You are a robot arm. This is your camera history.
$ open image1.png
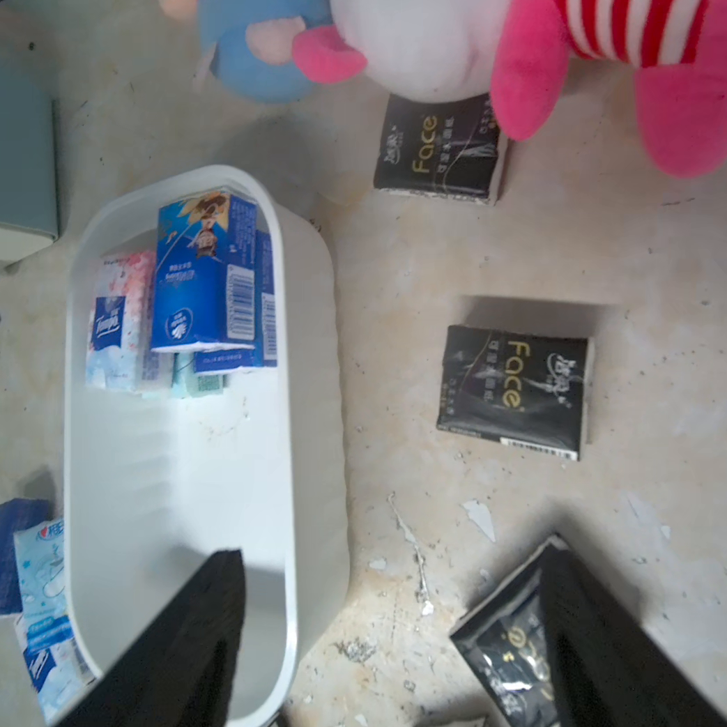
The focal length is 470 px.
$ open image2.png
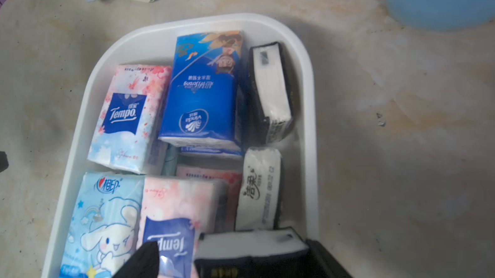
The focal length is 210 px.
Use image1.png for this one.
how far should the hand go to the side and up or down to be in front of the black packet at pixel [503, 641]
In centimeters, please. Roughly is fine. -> right 5 and down 11
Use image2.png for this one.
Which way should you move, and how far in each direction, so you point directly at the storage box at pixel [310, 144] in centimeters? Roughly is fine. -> right 4 and up 3
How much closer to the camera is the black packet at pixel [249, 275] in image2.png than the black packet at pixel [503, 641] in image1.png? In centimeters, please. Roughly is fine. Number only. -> 11
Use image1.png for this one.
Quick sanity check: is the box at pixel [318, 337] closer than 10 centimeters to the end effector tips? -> No
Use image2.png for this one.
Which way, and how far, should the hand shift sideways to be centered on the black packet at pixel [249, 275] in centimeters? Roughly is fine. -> right 1
